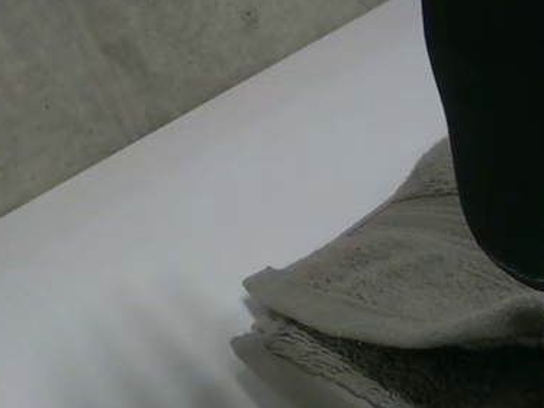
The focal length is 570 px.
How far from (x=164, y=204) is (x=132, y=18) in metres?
0.28

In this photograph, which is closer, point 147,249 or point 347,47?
point 147,249

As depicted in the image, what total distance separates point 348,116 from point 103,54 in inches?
12.09

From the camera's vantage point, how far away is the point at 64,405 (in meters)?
0.34

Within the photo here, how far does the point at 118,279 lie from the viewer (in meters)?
0.44

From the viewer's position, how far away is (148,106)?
27.44 inches

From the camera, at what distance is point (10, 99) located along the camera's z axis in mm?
606

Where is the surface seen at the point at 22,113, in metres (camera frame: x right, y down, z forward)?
(-0.283, -0.102, 0.617)

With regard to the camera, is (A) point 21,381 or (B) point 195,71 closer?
(A) point 21,381

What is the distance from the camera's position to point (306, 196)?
44.5cm

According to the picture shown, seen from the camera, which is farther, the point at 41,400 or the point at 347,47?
the point at 347,47

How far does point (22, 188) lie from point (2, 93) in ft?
0.36

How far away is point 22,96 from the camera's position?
0.61 meters

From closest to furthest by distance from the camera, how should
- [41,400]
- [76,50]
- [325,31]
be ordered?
[41,400] < [76,50] < [325,31]

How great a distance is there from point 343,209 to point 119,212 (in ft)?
0.75

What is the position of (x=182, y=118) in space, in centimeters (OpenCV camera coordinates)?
(-11.4, -10.9, 70.9)

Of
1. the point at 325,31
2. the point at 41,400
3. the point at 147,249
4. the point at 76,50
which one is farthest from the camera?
the point at 325,31

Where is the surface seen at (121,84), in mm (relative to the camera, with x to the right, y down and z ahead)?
(-184, -145, 672)

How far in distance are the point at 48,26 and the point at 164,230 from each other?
0.30m

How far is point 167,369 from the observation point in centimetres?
33.6

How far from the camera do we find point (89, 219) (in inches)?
21.45

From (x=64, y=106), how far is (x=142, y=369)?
1.317ft

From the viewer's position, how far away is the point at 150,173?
59.0 cm
